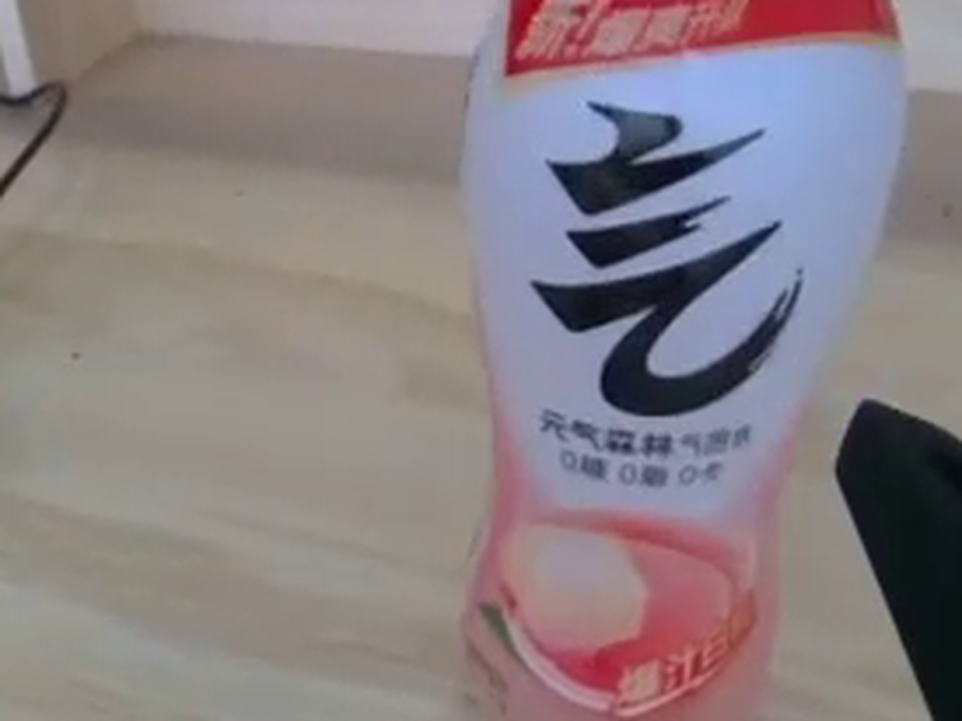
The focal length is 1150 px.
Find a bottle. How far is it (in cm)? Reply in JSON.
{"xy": [687, 110], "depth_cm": 13.5}
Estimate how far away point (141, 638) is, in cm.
30.2
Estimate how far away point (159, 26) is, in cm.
64.8
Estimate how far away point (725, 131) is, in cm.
13.6
